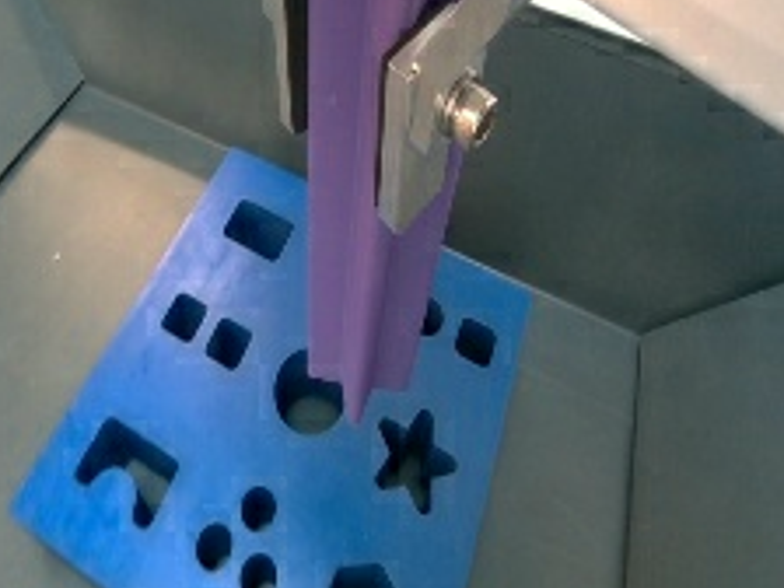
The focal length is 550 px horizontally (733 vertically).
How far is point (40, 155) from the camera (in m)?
0.472
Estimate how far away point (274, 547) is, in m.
0.281
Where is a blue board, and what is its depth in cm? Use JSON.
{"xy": [222, 491], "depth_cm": 29.4}
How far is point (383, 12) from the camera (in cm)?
12.1
